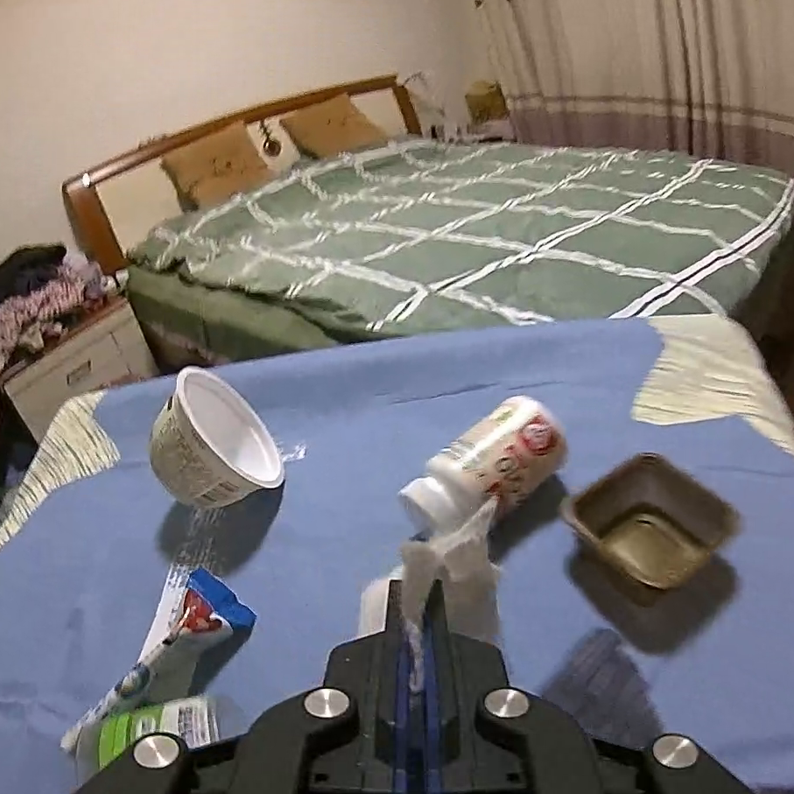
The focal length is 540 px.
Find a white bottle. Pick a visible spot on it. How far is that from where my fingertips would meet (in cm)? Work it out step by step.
Where the fingertips would meet: at (415, 613), depth ≈ 12.9 cm
White bottle: at (505, 455), depth ≈ 26.4 cm
Ahead = object depth - fingertip depth = 26.4 - 12.9 = 13.5 cm
Right of the fingertips ≈ 4.6 cm
Down from the fingertips ≈ -4.1 cm
Total distance = sqrt(ahead^2 + right^2 + down^2) = sqrt(13.5^2 + 4.6^2 + (-4.1)^2) = 14.8 cm
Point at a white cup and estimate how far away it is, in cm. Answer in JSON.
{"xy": [204, 451], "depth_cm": 28.4}
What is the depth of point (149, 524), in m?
0.341
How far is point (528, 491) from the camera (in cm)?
27.7
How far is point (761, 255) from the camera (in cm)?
97.1
